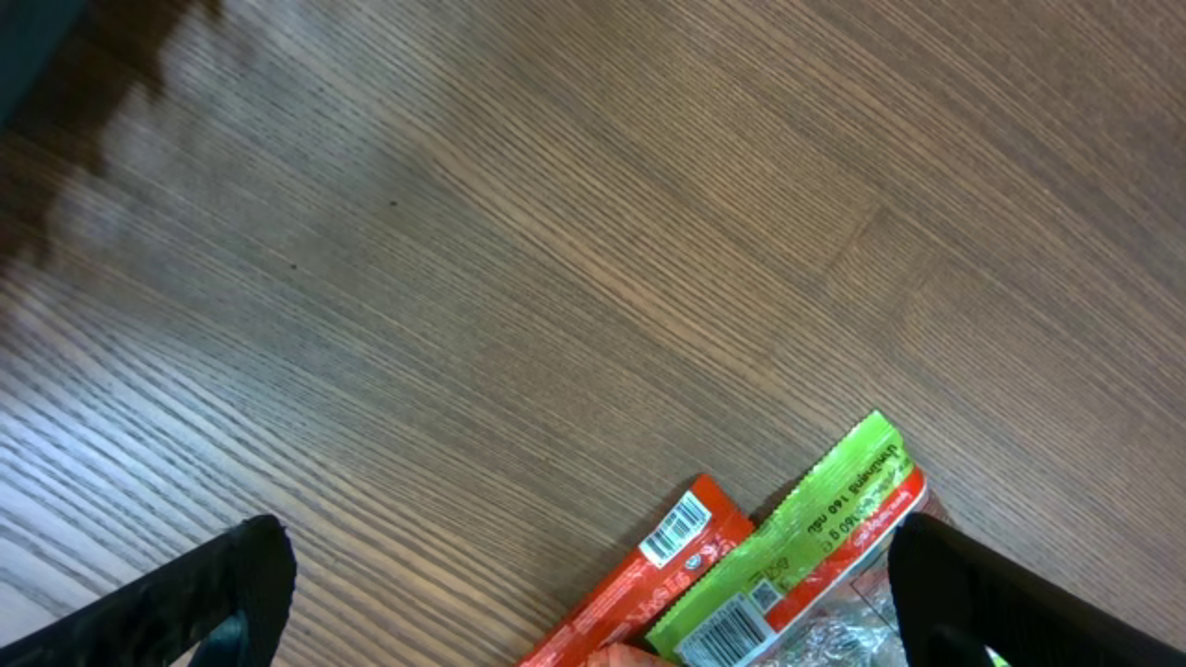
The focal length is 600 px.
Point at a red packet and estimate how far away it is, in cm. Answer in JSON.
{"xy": [706, 527], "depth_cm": 26.0}
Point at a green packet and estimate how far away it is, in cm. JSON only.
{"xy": [727, 623], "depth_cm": 26.1}
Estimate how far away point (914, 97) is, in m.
0.251
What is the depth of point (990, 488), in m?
0.279
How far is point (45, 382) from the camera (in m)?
0.232
